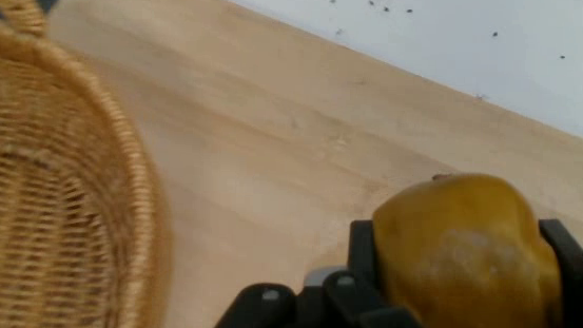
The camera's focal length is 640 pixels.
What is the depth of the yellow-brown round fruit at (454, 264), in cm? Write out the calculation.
Real size ≈ 4.1 cm
Endpoints: (380, 269), (557, 259)
Size in the image = sqrt((557 - 380)^2 + (269 - 259)^2) = 177 px
Depth = focal length * real size / size in the image = 640 * 4.1 / 177 = 14.8 cm
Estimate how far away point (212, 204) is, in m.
0.354
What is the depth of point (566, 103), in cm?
38.1
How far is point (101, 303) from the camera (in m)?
0.324
